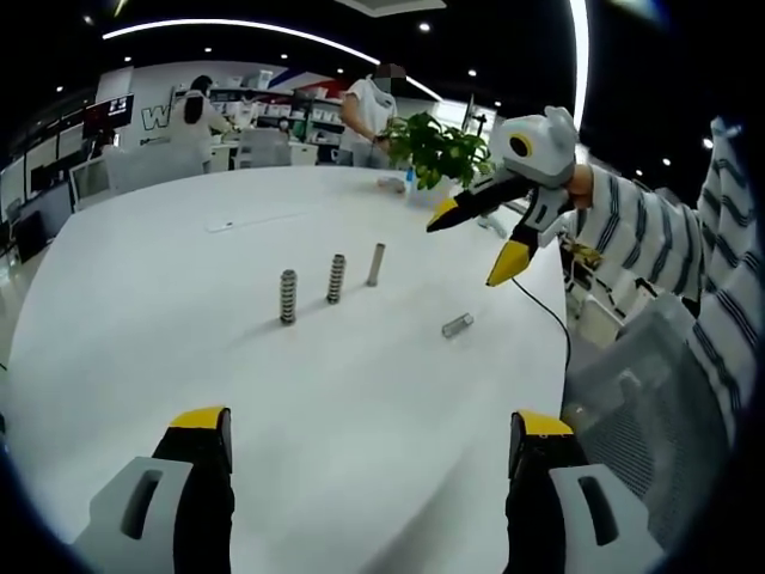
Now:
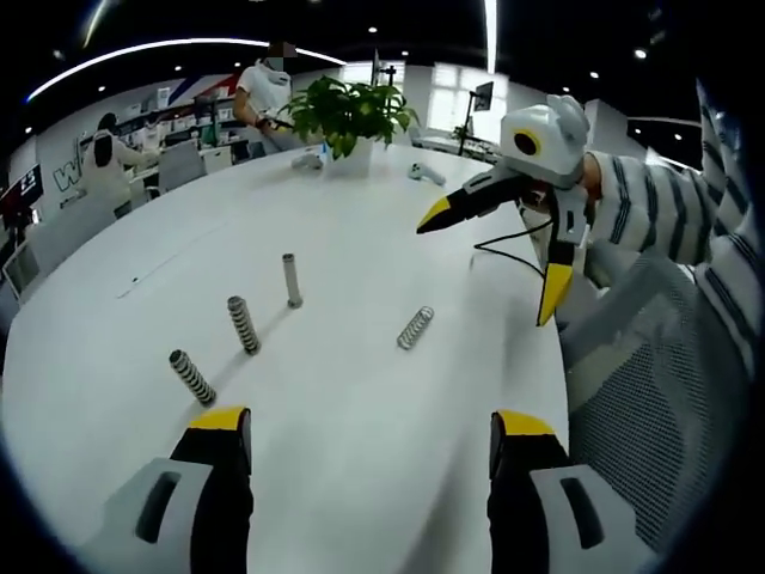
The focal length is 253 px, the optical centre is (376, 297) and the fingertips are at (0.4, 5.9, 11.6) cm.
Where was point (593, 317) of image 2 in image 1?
[597, 363]
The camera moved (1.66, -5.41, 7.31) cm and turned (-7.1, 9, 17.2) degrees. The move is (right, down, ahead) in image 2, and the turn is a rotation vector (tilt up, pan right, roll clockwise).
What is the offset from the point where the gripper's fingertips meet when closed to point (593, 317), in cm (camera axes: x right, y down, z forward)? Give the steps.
Match in image 1: (597, 363)
Lens distortion: too large to triangulate
Depth ≈ 21.1 cm
Right of the camera ≈ 25.0 cm
Down from the camera ≈ 2.2 cm
Offset = (right, down, depth) - fingertips = (25.0, 2.2, 21.1) - (0.4, 5.9, 11.6) = (24.6, -3.7, 9.5) cm
Between the fingers? no
